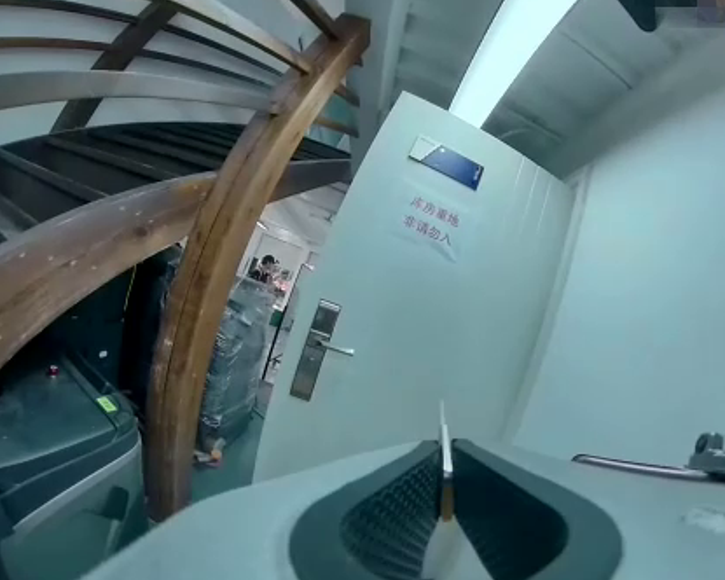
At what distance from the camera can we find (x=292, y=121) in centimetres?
92.0

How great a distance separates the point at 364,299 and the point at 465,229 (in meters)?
0.445

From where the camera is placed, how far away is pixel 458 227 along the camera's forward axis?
2.962 ft

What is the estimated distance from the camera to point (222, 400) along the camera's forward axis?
4.677ft

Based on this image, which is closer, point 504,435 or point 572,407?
point 572,407

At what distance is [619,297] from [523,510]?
0.909 meters

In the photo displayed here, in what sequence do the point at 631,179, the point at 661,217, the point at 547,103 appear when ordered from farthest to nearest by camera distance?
the point at 547,103
the point at 631,179
the point at 661,217

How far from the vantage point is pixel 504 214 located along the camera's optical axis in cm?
91.3

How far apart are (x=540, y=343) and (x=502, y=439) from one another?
0.427 m

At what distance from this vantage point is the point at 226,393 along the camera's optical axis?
1.446 metres

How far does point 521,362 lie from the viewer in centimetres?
87.3

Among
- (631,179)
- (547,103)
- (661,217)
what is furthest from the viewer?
(547,103)

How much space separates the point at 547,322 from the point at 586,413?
16.15 inches

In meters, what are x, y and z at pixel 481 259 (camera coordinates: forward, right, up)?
(0.897, 0.428, 0.120)

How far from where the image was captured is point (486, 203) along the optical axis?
0.914 metres

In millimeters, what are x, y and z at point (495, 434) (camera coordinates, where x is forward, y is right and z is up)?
(850, 501, -571)

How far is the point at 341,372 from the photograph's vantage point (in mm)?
860

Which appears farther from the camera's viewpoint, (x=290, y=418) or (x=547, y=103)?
(x=547, y=103)

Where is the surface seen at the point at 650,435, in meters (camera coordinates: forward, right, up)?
(0.325, 0.657, -0.340)

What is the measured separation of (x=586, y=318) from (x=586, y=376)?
0.208 meters

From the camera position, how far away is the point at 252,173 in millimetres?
886

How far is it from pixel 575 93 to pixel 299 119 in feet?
4.528
